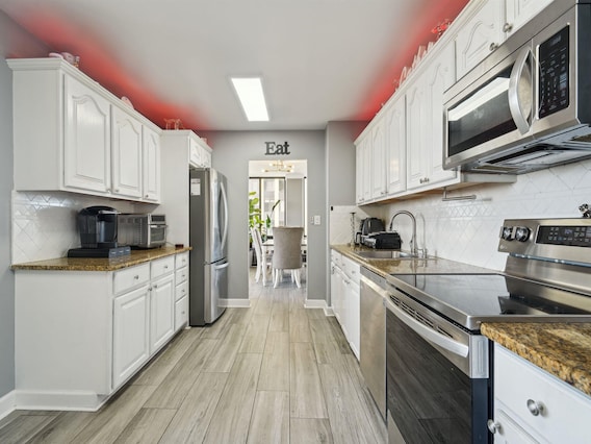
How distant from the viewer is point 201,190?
10.6ft

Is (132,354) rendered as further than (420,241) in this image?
No

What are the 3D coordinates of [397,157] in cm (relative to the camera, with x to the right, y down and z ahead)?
(82, -52, 232)

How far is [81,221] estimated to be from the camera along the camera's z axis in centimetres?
215

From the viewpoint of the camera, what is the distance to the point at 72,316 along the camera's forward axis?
1.72 meters

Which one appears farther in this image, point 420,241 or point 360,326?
point 420,241

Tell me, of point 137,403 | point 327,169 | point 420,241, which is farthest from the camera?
point 327,169

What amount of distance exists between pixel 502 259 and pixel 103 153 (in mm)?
2759

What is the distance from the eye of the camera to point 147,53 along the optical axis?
2.20 meters

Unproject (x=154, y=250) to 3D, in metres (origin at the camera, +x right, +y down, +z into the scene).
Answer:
(-1.40, 0.28, 2.72)

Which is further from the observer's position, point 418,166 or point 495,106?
point 418,166

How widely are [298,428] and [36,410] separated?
1647mm

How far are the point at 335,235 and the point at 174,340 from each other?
2.23m

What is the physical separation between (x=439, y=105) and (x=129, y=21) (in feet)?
6.78

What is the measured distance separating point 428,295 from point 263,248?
15.0ft

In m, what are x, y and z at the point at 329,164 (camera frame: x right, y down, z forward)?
(0.44, -0.77, 3.79)

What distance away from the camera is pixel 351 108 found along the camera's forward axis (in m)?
3.38

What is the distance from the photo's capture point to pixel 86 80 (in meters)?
1.93

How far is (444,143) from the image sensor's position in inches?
58.6

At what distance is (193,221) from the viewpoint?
3.25 meters

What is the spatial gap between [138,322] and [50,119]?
1.51 m

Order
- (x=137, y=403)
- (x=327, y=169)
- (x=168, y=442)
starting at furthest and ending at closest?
1. (x=327, y=169)
2. (x=137, y=403)
3. (x=168, y=442)

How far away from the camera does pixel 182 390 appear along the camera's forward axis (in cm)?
196
